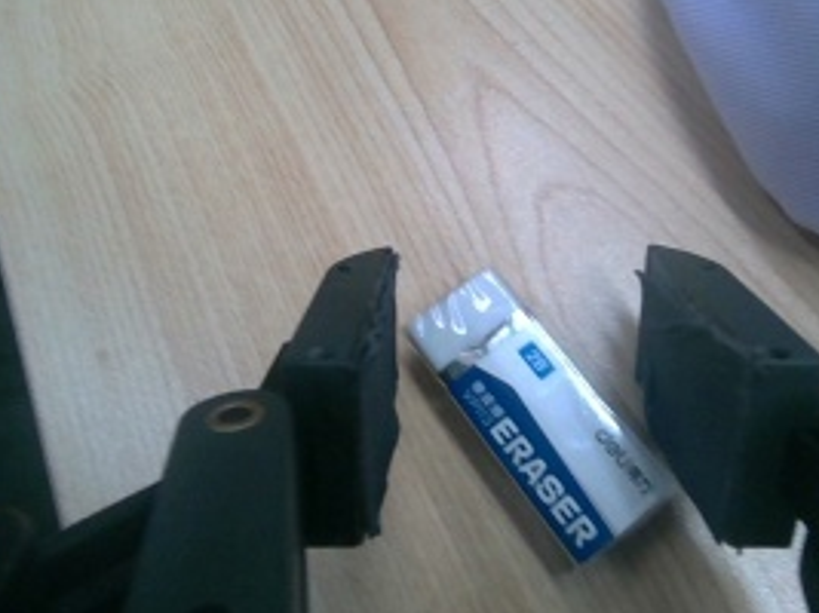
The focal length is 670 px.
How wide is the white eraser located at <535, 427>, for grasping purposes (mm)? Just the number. 17
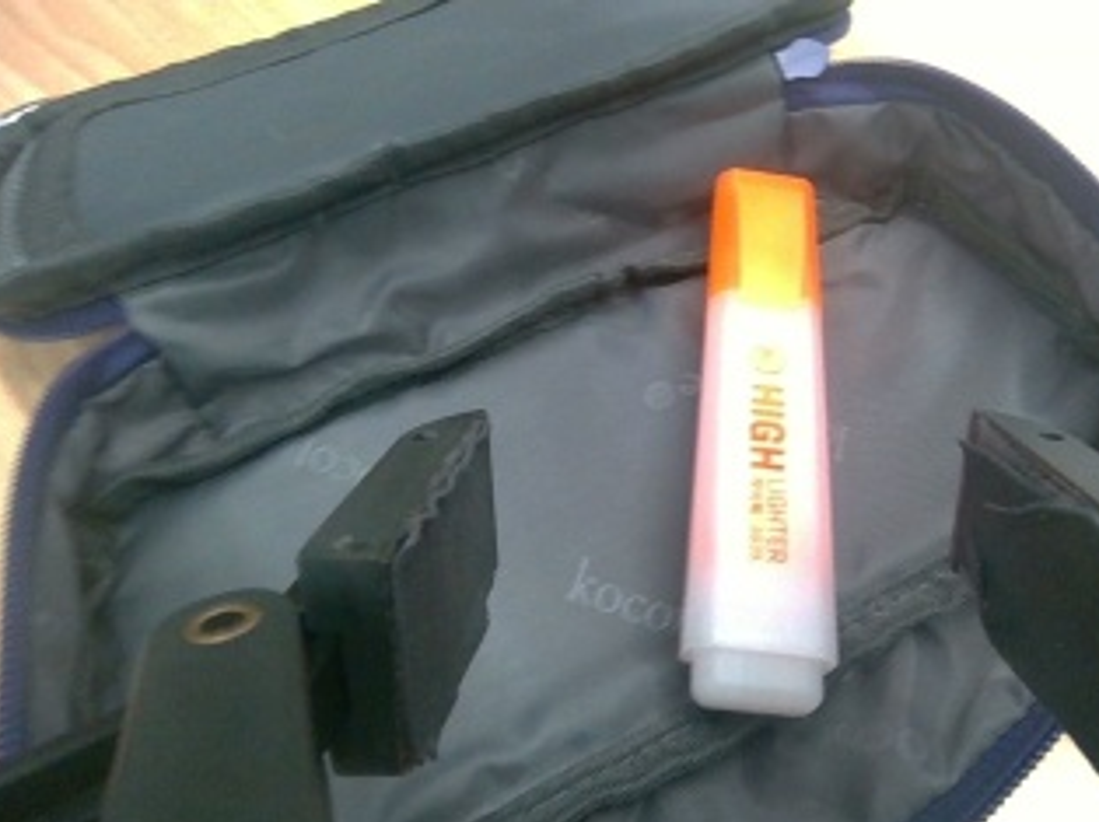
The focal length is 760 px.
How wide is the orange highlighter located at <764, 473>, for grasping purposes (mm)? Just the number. 24
